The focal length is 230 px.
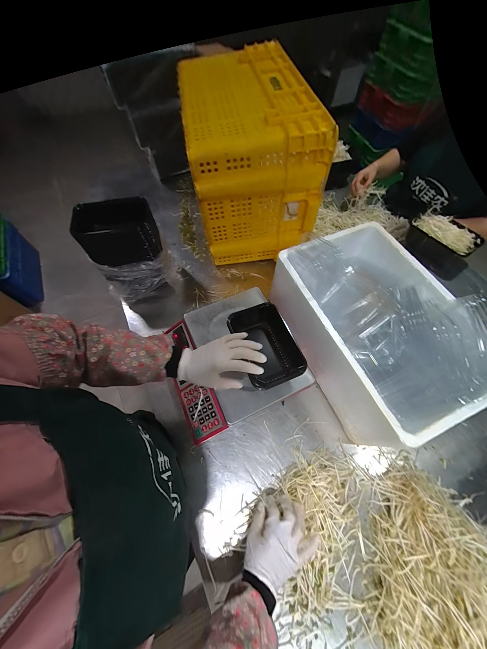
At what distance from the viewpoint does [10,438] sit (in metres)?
0.20

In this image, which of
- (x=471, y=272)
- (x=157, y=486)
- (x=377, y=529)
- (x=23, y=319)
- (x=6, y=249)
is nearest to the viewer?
(x=157, y=486)

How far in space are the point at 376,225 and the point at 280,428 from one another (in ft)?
1.94

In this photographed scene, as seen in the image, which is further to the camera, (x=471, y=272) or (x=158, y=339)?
(x=471, y=272)

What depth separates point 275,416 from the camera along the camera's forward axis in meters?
0.57

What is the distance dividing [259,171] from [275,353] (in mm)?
426

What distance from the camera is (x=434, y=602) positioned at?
0.39 m

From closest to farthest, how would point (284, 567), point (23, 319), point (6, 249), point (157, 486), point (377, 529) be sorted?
1. point (157, 486)
2. point (23, 319)
3. point (284, 567)
4. point (377, 529)
5. point (6, 249)

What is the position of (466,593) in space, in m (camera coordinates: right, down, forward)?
(0.365, 0.442, 0.369)

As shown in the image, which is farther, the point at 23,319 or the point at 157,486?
the point at 23,319

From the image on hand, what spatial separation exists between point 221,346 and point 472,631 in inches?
23.57

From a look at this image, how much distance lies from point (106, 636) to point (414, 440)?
449 millimetres

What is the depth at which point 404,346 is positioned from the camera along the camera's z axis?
0.49 m

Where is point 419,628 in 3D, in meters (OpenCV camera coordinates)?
(0.295, 0.508, 0.377)

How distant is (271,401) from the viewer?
496 millimetres

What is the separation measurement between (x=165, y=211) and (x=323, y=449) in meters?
0.99

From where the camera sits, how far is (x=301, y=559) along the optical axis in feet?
1.30

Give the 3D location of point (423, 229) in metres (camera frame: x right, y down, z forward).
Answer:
(0.533, -0.280, 0.666)

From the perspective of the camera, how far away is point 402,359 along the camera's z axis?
1.614ft

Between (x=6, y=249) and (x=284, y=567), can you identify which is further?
(x=6, y=249)

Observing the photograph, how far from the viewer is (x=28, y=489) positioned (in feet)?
0.61

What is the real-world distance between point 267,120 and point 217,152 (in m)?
0.14

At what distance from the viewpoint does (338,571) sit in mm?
443
